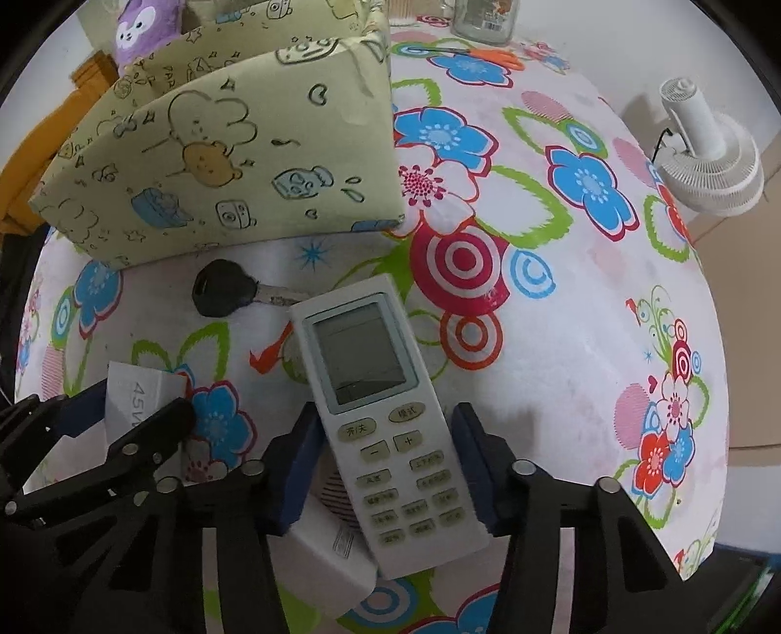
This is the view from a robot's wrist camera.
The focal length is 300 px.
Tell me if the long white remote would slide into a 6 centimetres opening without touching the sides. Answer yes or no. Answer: Yes.
